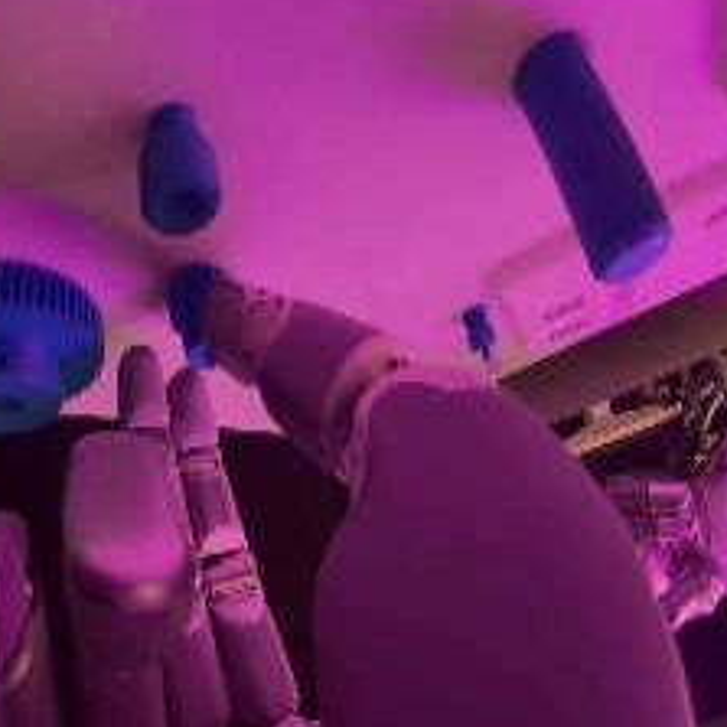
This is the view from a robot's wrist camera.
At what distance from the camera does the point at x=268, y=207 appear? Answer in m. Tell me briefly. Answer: It's about 0.101 m away.
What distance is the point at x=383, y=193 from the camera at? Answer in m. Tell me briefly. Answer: Around 0.110 m.
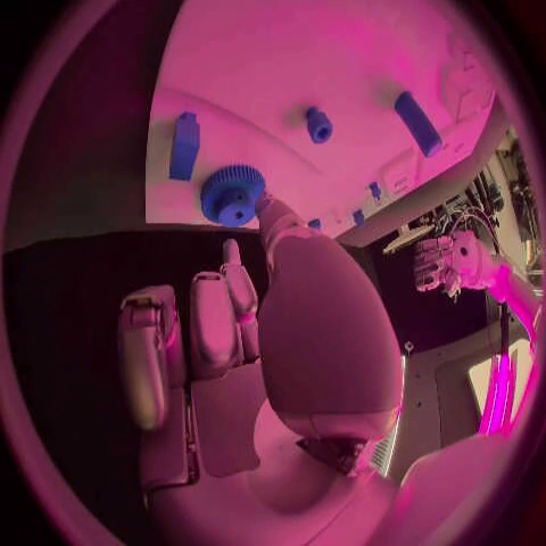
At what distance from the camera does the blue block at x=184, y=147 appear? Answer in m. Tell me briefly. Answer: It's about 0.056 m away.
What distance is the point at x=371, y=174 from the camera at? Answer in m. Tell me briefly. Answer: Around 0.155 m.
